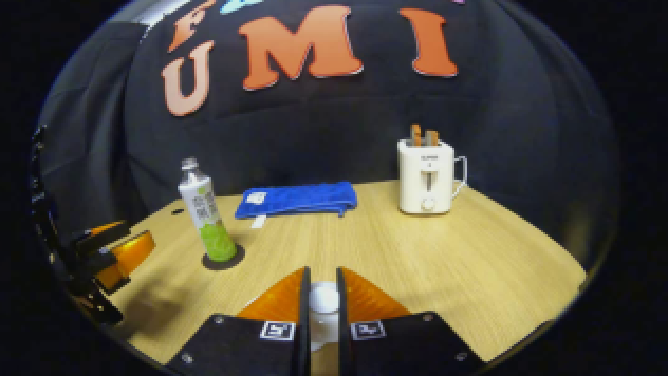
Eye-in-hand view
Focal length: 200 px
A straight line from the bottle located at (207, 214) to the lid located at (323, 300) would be 0.251 meters long.
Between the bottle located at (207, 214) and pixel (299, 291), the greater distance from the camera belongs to the bottle located at (207, 214).
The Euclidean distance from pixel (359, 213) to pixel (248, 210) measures 0.301 meters.
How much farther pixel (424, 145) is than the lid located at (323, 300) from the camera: 0.384 meters.
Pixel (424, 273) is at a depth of 0.253 meters.
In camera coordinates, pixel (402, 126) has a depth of 0.586 meters.
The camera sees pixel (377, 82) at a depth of 0.519 meters.
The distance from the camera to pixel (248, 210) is 0.518 meters.
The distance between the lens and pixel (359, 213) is 0.495 meters.
